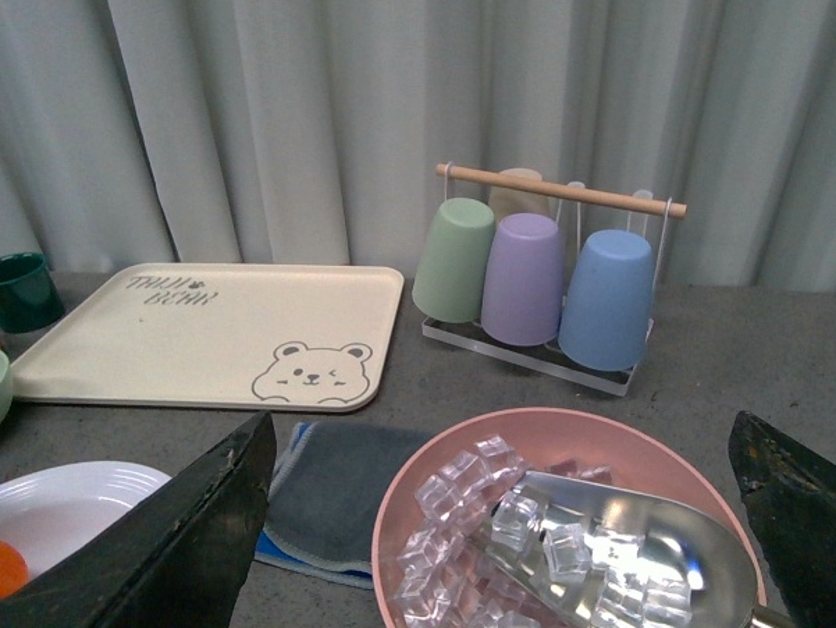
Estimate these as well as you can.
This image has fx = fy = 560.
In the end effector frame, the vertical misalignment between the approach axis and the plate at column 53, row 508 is 27 cm down.
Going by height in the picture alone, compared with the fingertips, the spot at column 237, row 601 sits lower.
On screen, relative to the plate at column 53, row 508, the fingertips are higher.
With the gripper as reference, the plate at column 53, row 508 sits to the left.
